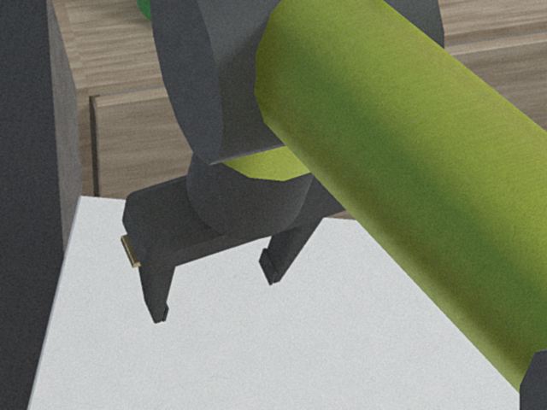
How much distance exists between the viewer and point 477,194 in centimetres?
64.9

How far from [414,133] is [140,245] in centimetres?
30.5

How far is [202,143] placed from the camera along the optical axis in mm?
845

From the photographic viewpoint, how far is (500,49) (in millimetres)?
1747

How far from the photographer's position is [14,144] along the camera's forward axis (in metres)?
2.85

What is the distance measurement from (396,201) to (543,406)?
0.463 ft

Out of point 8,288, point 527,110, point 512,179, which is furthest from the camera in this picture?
point 8,288

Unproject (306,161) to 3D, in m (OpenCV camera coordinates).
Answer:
(0.013, -0.017, 0.770)

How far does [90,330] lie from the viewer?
4.491 feet

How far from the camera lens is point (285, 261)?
1.08m

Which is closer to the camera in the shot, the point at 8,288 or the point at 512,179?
the point at 512,179

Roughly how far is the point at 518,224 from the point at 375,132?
96 millimetres

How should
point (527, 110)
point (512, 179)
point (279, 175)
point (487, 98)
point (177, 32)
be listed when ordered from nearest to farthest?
point (512, 179)
point (487, 98)
point (177, 32)
point (279, 175)
point (527, 110)

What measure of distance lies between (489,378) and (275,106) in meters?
0.60

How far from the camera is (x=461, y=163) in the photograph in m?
0.67

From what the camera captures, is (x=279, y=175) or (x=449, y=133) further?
(x=279, y=175)

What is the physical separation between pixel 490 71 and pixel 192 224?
32.85 inches

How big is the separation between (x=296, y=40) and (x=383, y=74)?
6.1 centimetres

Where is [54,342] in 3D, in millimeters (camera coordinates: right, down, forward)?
(-150, 95, 1360)

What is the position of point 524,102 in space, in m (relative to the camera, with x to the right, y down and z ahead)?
(0.228, -0.093, 1.800)

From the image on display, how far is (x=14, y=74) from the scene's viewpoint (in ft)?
9.70

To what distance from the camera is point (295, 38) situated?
780 millimetres
